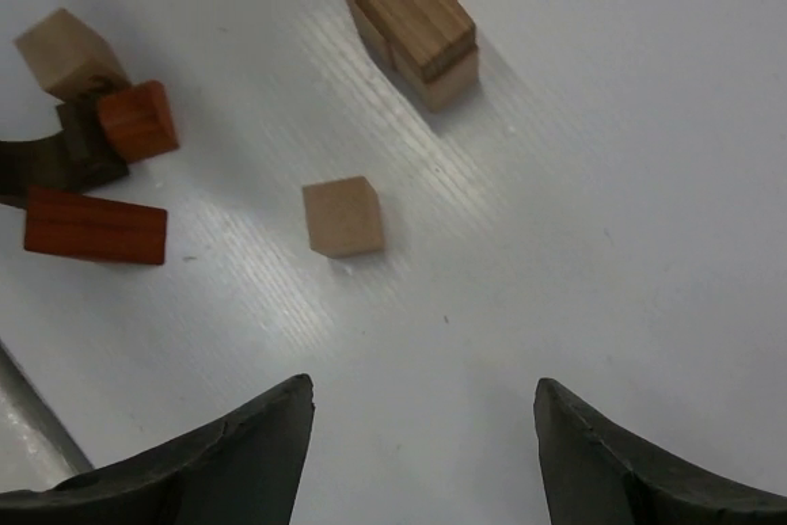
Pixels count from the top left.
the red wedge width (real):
3.0 cm.
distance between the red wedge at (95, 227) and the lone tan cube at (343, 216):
12.4 cm.
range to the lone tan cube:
24.2 cm.
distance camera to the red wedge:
25.6 cm.
